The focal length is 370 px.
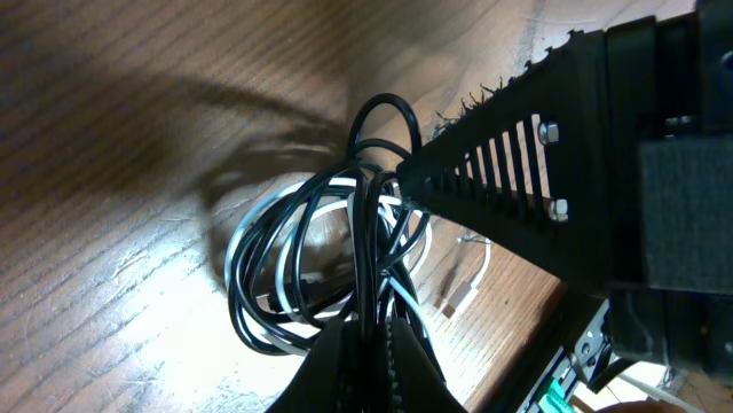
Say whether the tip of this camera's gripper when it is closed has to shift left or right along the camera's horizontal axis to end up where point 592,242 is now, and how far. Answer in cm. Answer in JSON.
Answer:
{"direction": "right", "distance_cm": 5.6}

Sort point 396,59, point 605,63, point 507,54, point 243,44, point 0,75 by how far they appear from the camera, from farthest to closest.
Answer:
1. point 507,54
2. point 396,59
3. point 243,44
4. point 0,75
5. point 605,63

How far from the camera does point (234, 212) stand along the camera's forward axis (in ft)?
0.481

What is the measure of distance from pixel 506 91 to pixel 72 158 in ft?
0.436

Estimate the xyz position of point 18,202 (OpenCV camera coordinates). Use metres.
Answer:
(-0.106, -0.001, 0.111)

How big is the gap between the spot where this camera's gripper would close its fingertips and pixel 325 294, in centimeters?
8.2

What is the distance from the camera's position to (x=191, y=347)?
148 millimetres

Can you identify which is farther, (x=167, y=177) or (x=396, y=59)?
(x=396, y=59)

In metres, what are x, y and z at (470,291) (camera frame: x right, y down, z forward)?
(0.063, 0.053, 0.234)

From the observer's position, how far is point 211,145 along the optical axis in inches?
5.42

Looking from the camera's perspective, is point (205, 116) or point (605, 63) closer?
point (605, 63)

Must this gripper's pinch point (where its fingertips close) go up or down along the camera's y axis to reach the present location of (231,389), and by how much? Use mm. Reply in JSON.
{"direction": "down", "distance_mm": 45}

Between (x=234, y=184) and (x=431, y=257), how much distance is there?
11.6cm

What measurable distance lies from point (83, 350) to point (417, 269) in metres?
0.148

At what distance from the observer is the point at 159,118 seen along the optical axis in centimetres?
12.7

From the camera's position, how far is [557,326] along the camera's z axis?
28.8cm

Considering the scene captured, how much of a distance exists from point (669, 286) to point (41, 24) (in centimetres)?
16.9

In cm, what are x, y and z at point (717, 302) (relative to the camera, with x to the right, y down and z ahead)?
(6.1, 1.7, 6.5)

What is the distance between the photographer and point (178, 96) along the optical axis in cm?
12.9

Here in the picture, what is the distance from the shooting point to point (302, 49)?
150mm

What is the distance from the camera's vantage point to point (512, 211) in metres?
0.117

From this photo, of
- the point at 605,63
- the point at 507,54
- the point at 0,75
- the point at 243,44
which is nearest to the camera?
the point at 605,63

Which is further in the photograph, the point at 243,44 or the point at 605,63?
the point at 243,44

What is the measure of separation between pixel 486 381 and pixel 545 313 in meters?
0.073

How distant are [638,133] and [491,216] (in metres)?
0.048

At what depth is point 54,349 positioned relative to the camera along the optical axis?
4.85 inches

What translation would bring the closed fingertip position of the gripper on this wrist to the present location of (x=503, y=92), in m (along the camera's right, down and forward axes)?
(0.038, -0.065, 0.007)
